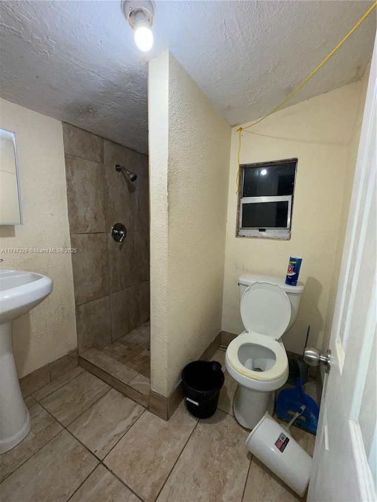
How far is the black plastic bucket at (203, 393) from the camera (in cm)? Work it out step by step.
Opposite edges: (202, 360), (202, 419)
True span ≈ 39.6 cm
Apparent span = 419 - 360 = 59 px
Focal length ≈ 190 px
Distance = focal length × true span / apparent span = 190 × 39.6 / 59 = 127.5 cm
